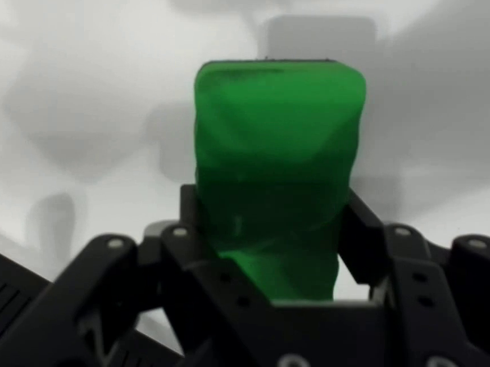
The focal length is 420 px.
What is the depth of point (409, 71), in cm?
22.3
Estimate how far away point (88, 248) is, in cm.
11.5
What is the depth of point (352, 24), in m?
0.220
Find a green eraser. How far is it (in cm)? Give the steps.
Location: (278, 106)
Opposite edges: (196, 180), (348, 180)
Apparent size = 348 - 196 = 152 px
Real size ~ 5.4 cm
Depth = focal length * real size / apparent size = 420 * 5.4 / 152 = 14.9 cm
